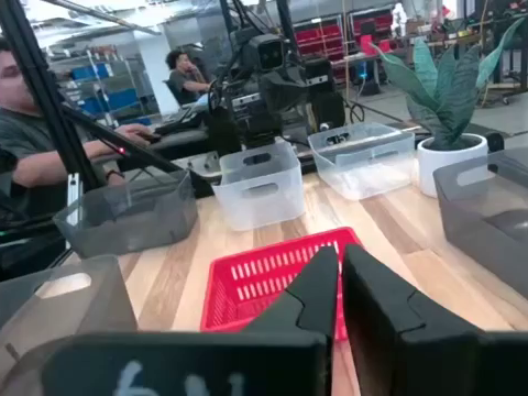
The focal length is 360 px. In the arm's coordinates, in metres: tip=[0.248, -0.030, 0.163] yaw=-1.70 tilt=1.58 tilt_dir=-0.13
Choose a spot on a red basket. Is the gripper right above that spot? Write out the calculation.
Red basket: pixel (251, 275)
Where the gripper would land: below the image
Offset right in the image ≈ -0.099 m
Offset up in the image ≈ 0.244 m
Image right, in the arm's axes = (cos(yaw), sin(yaw)) = (cos(-1.70), sin(-1.70)) = (-0.129, -0.992)
Image up, in the arm's axes = (-sin(yaw), cos(yaw)) = (0.992, -0.129)
Move = offset right * image right + offset up * image up = -0.099 * (-0.129, -0.992) + 0.244 * (0.992, -0.129) = (0.255, 0.067) m
New position = tip + move = (0.248, -0.030) + (0.255, 0.067) = (0.503, 0.037) m
Distance to move = sqrt(0.255^2 + 0.067^2) = 0.264 m
Lined up (within 0.02 m)? 0.264 >= 0.02, so no
